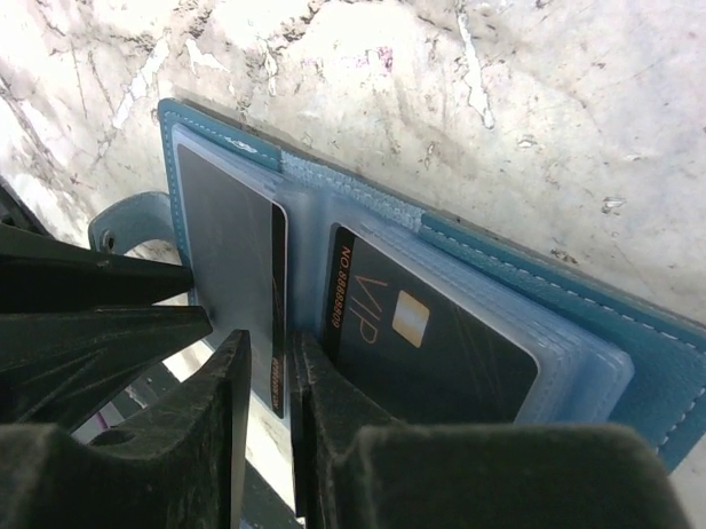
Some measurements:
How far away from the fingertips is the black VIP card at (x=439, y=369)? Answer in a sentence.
The gap from the gripper tips to the black VIP card at (x=439, y=369) is around 59 millimeters.
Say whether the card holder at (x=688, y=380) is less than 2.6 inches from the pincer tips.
Nope
